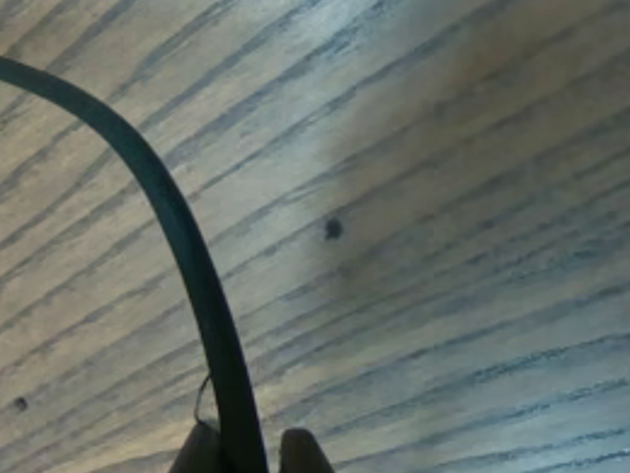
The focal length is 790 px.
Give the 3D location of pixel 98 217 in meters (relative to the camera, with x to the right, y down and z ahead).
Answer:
(-0.047, -0.004, 0.168)

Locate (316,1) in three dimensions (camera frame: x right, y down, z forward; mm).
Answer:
(0, -43, 141)

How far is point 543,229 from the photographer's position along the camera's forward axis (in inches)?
5.72

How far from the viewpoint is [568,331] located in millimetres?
150

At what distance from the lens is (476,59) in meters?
0.138

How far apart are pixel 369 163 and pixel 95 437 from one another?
3.76 inches

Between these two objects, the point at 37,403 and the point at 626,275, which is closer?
the point at 626,275

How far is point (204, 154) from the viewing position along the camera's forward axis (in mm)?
157

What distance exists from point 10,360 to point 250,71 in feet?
0.307

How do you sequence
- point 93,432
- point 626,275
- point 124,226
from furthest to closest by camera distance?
point 93,432
point 124,226
point 626,275

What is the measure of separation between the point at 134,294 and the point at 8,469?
0.213 ft

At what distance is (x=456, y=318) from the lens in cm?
15.5

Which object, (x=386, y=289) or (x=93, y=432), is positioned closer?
(x=386, y=289)

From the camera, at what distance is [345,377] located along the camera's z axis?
165 millimetres

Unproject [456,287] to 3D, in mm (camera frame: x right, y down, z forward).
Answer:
(27, 9, 153)

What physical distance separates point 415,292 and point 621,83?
0.175 ft

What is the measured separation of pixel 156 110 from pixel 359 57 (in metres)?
0.043

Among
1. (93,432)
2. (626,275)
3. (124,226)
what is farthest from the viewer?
(93,432)

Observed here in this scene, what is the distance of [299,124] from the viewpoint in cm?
15.0

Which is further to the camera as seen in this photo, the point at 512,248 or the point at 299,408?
the point at 299,408

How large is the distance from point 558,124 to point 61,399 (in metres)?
0.127

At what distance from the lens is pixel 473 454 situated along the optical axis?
164 mm

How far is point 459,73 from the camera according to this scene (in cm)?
14.0
